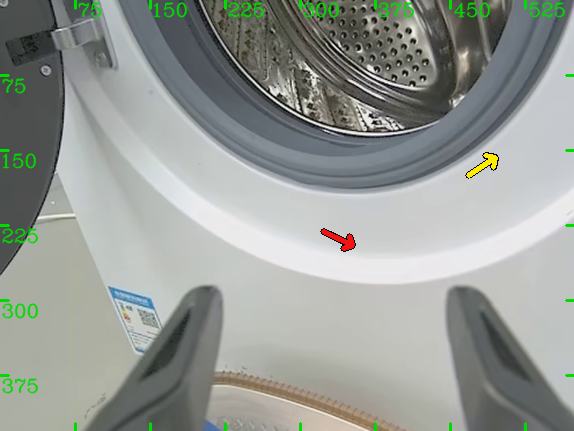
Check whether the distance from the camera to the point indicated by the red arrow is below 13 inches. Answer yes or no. no
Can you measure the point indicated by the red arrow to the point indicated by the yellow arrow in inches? Somewhere around 5.9 inches.
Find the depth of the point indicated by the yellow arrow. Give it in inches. The point indicated by the yellow arrow sits about 15.7 inches away.
